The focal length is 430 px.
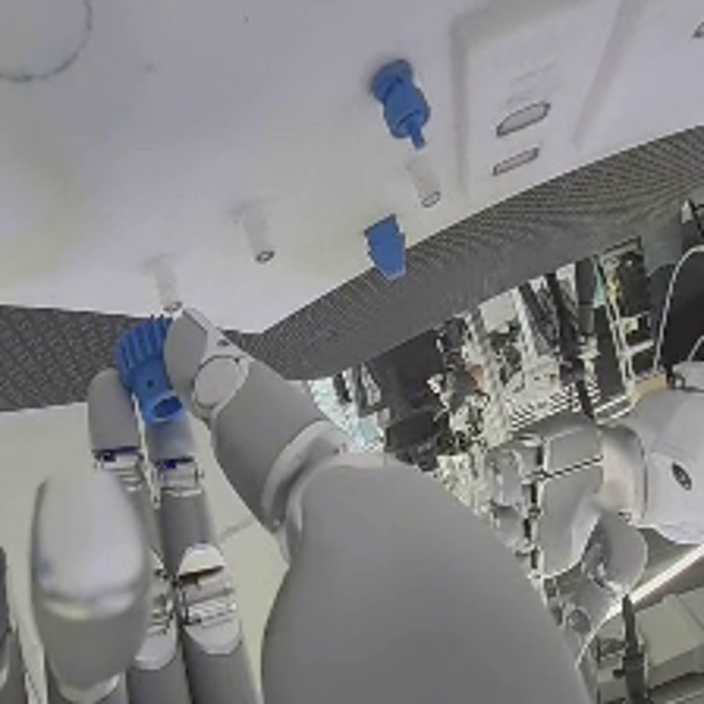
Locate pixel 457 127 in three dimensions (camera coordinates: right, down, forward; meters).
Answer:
(0.046, -0.078, 0.178)

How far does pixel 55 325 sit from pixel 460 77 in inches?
7.41

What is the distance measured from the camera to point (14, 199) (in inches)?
3.80

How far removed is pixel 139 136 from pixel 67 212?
0.032 m

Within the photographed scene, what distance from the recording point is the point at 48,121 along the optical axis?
0.085 meters

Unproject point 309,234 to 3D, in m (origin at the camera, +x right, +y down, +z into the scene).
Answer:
(-0.021, -0.050, 0.223)

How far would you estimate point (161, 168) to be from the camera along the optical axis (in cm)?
12.5

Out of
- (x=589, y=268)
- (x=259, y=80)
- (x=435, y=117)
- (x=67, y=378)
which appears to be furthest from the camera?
(x=589, y=268)

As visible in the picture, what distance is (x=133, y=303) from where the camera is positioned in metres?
0.190

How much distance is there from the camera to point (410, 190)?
22.4 centimetres

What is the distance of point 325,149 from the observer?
0.161 meters

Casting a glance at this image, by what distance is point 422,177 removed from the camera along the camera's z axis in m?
0.199

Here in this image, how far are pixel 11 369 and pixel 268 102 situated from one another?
0.567 ft

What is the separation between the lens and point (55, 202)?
0.108 m

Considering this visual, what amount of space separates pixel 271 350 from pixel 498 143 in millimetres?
273

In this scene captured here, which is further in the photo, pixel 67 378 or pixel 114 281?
pixel 67 378

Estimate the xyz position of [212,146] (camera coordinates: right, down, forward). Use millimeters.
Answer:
(-42, -55, 130)

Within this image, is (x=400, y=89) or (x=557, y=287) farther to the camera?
(x=557, y=287)

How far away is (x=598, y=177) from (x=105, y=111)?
1.107 feet

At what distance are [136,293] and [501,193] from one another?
0.218m

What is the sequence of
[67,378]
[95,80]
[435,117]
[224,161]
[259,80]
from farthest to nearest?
[67,378] > [435,117] > [224,161] > [259,80] > [95,80]

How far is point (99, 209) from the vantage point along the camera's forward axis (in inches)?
4.86
